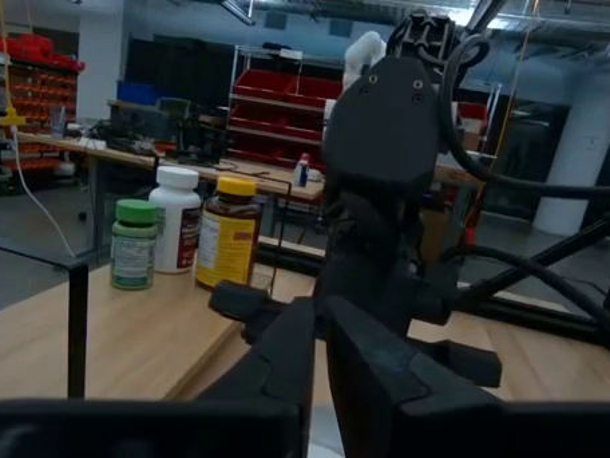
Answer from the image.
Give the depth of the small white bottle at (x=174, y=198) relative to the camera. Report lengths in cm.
52.9 cm
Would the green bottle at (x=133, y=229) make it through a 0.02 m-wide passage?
no
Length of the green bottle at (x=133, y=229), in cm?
9.9 cm
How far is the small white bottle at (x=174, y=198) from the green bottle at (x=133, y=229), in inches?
3.1 in
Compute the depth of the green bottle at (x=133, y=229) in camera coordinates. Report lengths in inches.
18.5 in
